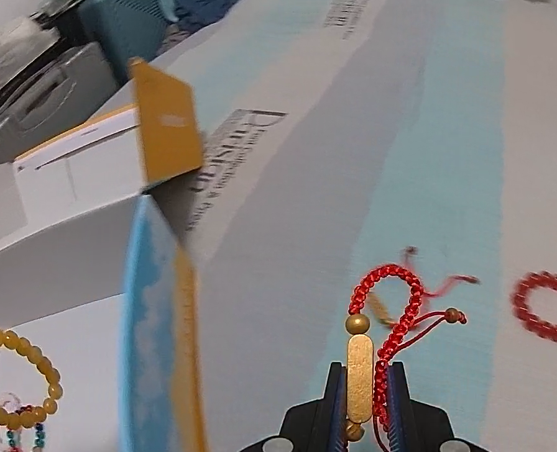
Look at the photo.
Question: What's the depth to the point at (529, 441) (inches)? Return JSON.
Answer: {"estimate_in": 8.3}

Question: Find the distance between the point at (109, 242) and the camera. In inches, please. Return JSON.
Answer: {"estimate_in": 14.1}

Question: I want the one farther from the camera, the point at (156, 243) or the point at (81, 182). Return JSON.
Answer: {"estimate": "point at (81, 182)"}

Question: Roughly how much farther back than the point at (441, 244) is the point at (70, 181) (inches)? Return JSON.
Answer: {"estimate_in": 7.9}

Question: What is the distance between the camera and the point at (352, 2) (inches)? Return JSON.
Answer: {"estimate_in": 33.9}

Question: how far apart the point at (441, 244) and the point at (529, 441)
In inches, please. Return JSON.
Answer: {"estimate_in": 8.1}

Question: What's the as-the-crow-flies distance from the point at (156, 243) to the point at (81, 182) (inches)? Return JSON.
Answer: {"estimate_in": 12.9}

